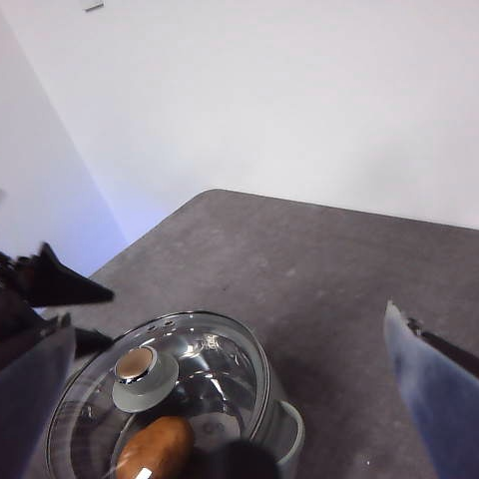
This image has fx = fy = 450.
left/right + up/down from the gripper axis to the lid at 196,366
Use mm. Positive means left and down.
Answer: +45, +276
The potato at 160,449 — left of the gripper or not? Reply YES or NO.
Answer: YES
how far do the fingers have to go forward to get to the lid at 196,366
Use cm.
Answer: 34.3
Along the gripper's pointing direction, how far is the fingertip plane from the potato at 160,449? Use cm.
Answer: 23.2
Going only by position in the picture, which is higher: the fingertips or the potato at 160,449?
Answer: the fingertips
